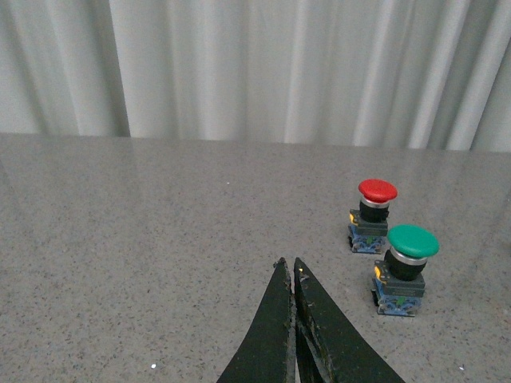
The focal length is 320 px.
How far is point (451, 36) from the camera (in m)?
0.539
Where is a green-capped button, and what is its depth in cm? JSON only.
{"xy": [410, 239], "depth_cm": 24.7}
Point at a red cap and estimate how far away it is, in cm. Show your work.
Position in the image: (377, 191)
Opposite edges: (360, 191), (397, 191)
Size in the image = 397 - 360 = 37 px
Physical size: about 3.7 cm
Depth = focal length * physical size / size in the image = 320 * 3.7 / 37 = 32.0 cm
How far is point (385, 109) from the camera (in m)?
0.629
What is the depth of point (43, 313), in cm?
27.2
